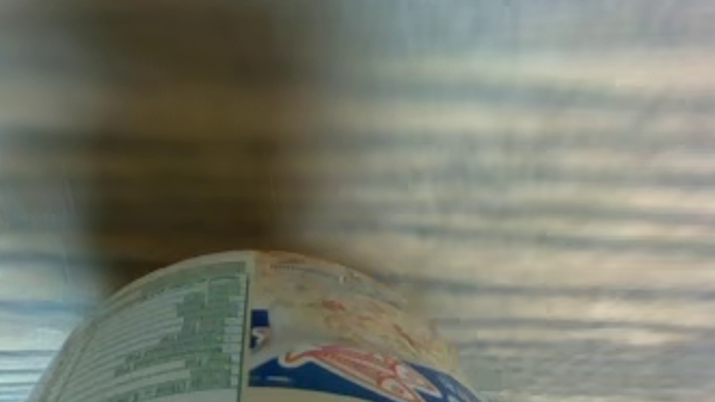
Q: What's the z-distance of the point at x=469, y=44 from the camera? A rough figure will do. Reply in plain English.
A: 12 cm or so.
Q: What's the z-distance of the point at x=646, y=215 from the camera? A rough figure will do. Reply in plain English.
A: 13 cm or so.
Q: What's the z-distance of the point at x=227, y=193 from the camera? A rough figure will do. Reply in plain English.
A: 12 cm or so.
Q: What's the z-distance of the point at x=322, y=364 from the camera? A rough figure will do. Reply in plain English.
A: 8 cm or so.
Q: What's the z-distance of the point at x=189, y=362 from the camera? A rough figure will do. Reply in plain English.
A: 7 cm or so.
Q: What's the z-distance of the point at x=452, y=295 from the camera? A rough figure will do. Reply in plain English.
A: 13 cm or so.
